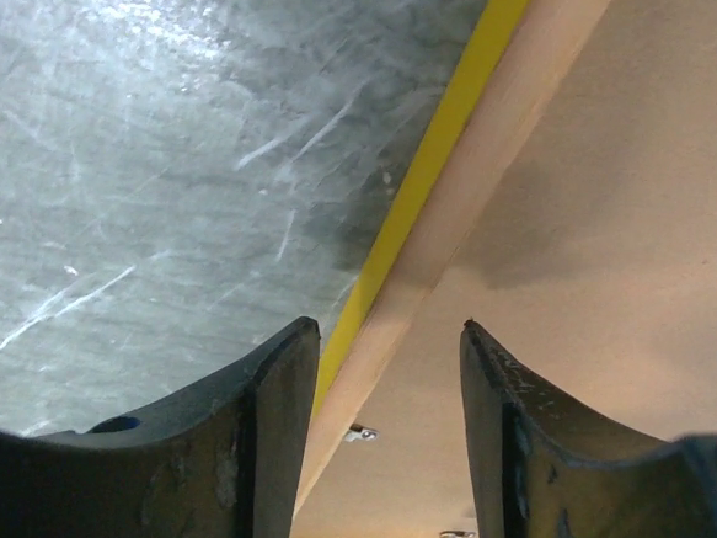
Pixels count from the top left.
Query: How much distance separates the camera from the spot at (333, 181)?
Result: 144 millimeters
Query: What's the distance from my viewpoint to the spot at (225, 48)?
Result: 119 millimeters
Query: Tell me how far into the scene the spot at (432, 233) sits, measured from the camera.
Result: 136 millimeters
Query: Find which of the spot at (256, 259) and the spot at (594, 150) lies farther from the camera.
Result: the spot at (256, 259)
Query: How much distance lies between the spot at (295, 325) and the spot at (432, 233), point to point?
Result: 42 millimeters
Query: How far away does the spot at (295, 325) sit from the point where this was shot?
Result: 136 millimeters
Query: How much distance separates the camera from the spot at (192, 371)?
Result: 202 millimeters
